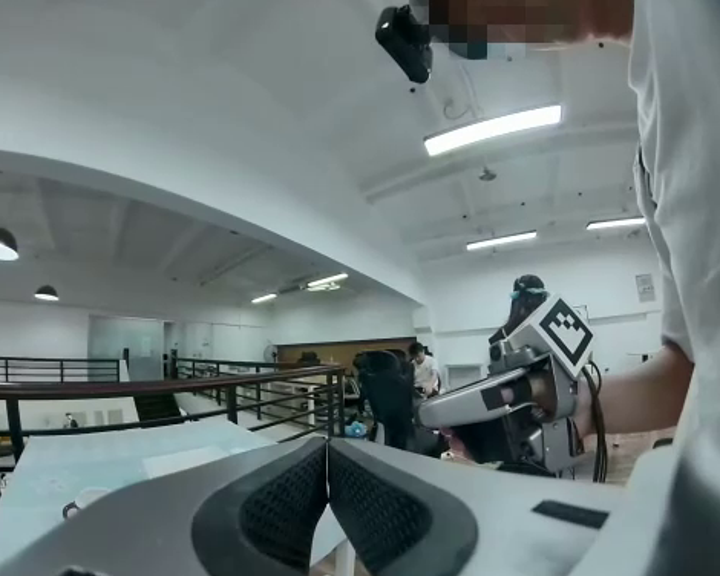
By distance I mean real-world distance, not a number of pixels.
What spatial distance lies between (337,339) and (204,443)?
5.156 meters

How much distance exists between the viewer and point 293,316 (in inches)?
245.52

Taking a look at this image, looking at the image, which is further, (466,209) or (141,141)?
(466,209)

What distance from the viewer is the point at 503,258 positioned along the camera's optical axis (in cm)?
487.8

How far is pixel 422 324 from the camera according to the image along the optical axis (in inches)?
209.70

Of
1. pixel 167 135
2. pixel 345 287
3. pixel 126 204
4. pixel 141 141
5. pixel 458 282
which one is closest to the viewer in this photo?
pixel 141 141

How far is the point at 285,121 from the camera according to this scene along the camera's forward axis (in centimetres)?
224.7

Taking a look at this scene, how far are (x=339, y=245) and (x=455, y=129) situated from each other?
64.46 inches

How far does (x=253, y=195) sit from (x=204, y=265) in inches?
177.48

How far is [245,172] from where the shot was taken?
5.699 feet

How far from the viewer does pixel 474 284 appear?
16.659ft

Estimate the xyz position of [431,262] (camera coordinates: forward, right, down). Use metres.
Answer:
(5.579, 1.705, -0.622)

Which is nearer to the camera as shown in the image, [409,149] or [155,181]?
[155,181]

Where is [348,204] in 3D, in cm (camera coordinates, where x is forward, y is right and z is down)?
(313.2, -14.0, -114.1)

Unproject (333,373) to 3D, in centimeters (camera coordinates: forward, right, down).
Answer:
(227.6, -26.7, 88.1)

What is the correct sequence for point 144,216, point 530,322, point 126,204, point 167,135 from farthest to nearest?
point 144,216 → point 126,204 → point 167,135 → point 530,322

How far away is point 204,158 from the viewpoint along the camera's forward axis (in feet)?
4.632

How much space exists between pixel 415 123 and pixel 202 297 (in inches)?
250.45

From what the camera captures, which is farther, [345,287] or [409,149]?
[345,287]

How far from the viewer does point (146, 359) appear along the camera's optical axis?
439.0 cm

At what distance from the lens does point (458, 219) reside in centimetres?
433.6

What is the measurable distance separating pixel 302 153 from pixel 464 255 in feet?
13.812

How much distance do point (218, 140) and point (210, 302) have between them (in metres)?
5.439
